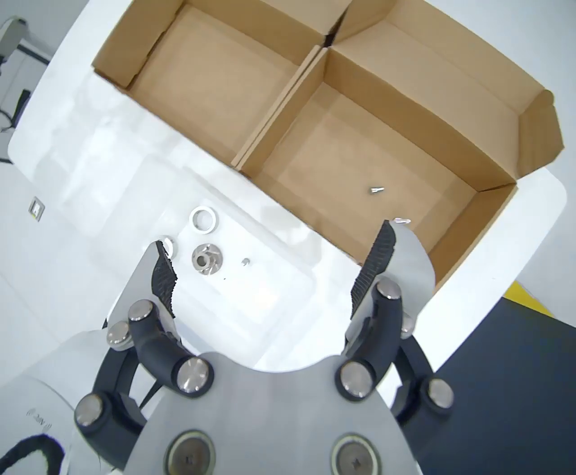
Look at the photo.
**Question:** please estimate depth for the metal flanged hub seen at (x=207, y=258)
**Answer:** 14.5 inches.

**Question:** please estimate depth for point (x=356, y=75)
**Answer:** 11.6 inches.

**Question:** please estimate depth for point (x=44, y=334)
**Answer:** 52.1 inches.

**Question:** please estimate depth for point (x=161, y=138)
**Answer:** 15.5 inches.

